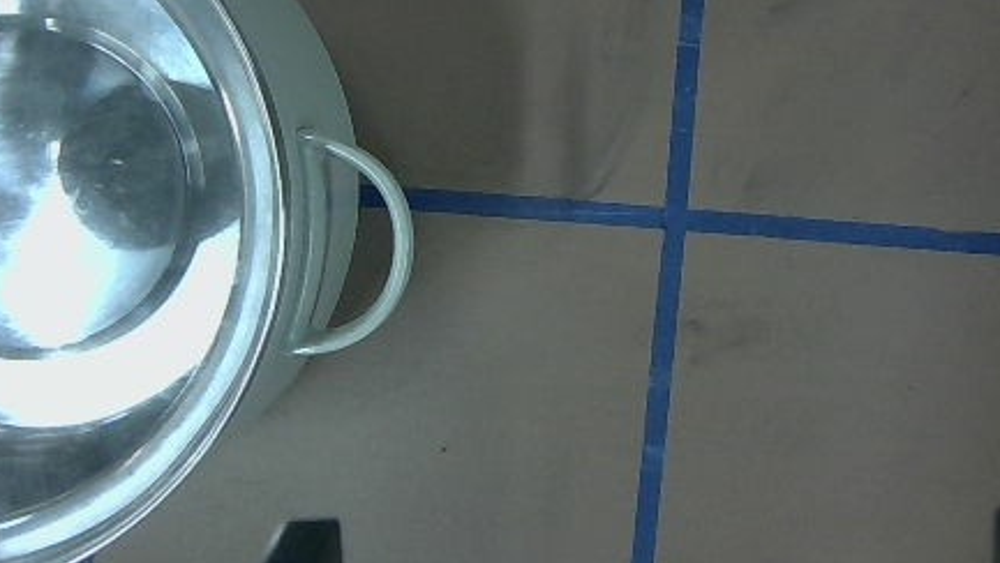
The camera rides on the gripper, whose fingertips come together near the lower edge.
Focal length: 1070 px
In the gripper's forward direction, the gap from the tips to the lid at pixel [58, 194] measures 25.4cm.
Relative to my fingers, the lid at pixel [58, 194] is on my left.
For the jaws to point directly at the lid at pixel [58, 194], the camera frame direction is up.
